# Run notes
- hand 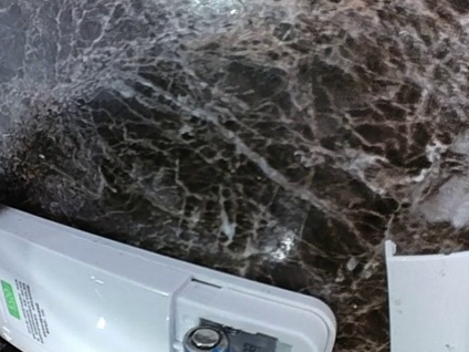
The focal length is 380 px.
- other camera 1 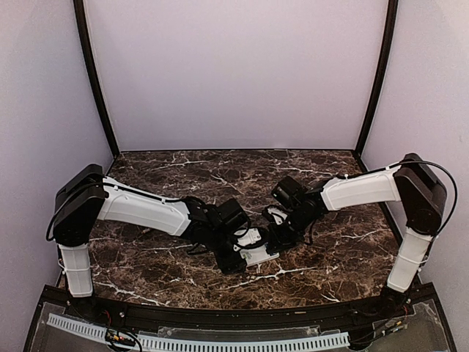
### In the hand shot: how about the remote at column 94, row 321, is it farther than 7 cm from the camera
yes

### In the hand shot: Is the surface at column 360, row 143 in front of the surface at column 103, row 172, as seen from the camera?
yes

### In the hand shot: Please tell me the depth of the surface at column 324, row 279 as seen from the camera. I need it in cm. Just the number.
8.1

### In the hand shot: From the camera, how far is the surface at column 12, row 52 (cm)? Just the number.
10.4

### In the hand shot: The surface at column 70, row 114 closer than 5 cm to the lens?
no

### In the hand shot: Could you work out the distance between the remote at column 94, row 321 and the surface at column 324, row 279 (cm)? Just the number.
6.1

